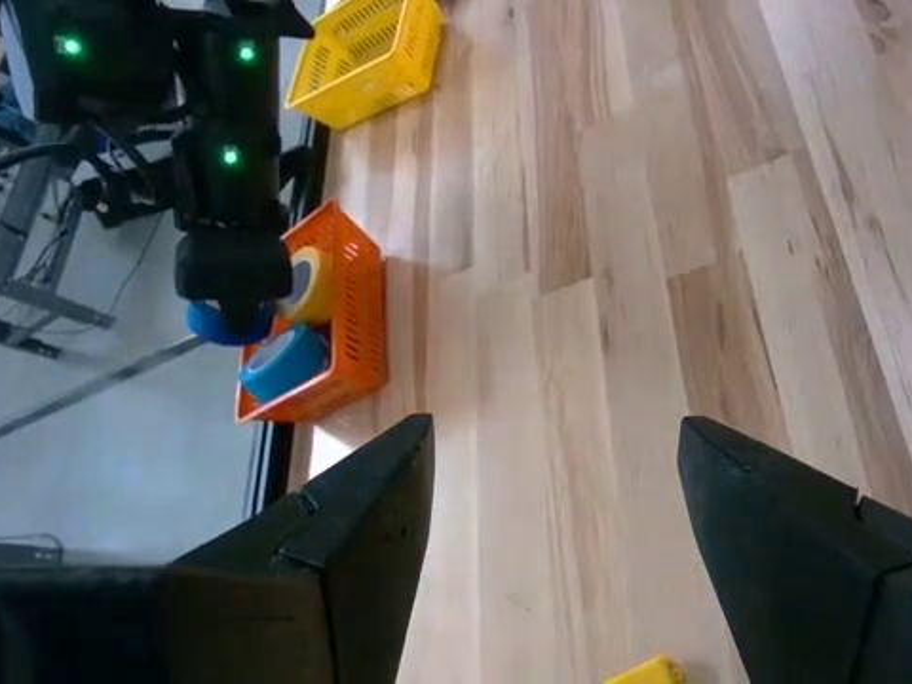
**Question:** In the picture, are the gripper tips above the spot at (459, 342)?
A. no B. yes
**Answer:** A.

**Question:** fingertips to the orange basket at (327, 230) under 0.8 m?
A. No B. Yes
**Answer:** B.

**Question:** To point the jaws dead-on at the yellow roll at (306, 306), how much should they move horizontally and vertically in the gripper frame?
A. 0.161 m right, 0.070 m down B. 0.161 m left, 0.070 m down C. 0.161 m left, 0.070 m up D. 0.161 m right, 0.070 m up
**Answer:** B.

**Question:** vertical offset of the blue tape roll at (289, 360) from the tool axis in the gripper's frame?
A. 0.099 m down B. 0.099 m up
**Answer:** A.

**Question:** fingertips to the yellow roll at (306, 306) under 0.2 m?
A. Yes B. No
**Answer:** B.

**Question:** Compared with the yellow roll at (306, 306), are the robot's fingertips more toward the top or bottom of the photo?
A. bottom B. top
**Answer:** A.

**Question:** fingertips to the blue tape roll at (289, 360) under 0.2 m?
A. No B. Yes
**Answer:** A.

